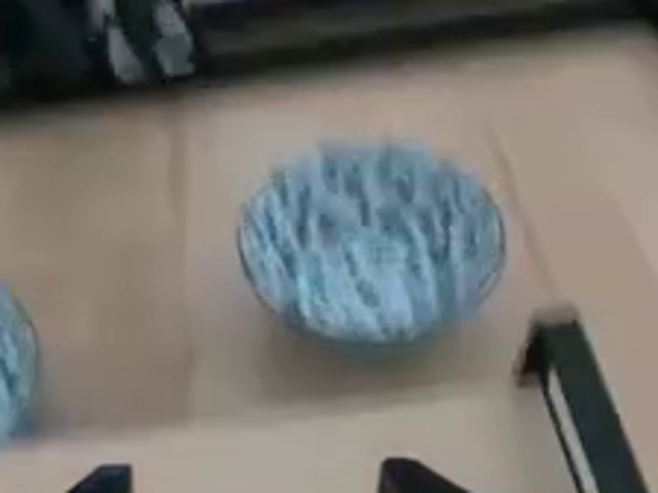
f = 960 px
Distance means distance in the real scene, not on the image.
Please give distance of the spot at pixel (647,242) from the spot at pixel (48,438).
0.307 m
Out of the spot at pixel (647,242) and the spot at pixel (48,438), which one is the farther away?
The spot at pixel (647,242)
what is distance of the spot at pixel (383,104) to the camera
0.567 m
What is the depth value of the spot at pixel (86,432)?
0.428 m
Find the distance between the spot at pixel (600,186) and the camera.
0.521 m
